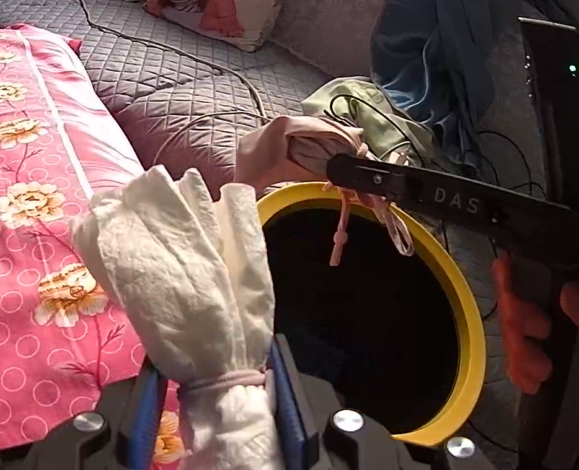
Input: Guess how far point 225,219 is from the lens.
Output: 12.5 centimetres.
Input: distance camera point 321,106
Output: 64.6 centimetres.
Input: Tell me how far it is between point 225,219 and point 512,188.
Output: 91.4 centimetres.
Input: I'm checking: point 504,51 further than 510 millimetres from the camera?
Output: Yes.
